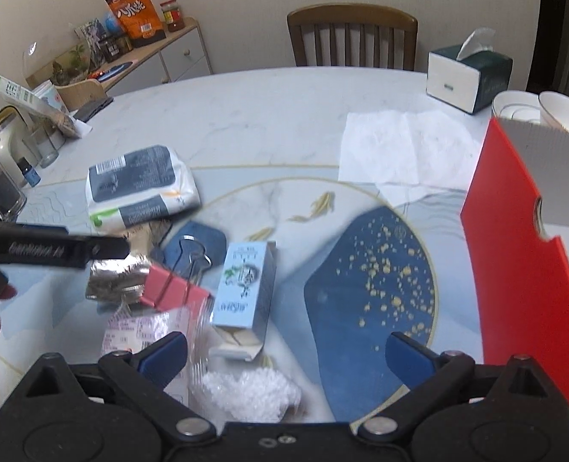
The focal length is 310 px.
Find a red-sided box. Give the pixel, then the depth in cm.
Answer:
(521, 268), 14.7 cm

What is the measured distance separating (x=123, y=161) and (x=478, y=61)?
0.469 m

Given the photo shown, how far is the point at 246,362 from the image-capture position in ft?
0.681

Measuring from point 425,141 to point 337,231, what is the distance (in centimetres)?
17.3

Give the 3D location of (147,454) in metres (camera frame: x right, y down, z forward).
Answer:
(-0.024, 0.037, 0.040)

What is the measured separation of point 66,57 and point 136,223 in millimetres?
892

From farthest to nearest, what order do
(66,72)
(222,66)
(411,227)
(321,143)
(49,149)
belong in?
(222,66)
(66,72)
(49,149)
(321,143)
(411,227)

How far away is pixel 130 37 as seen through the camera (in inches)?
35.81

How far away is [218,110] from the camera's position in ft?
1.534

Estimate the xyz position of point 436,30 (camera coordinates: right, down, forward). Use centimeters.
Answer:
(53.3, -73.4, 87.6)

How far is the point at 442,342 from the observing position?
196 millimetres

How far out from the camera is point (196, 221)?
31.2 centimetres

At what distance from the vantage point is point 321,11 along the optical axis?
2.973ft

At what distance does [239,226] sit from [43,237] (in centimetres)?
18.0

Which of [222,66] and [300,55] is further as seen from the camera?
[222,66]

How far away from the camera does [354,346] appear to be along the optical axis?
20.7 cm

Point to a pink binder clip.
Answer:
(175, 290)

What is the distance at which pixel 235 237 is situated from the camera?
11.40 inches

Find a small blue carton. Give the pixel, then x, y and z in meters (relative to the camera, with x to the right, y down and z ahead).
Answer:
(245,286), at (-0.027, 0.038, 0.215)

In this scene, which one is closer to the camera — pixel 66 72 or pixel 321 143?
pixel 321 143
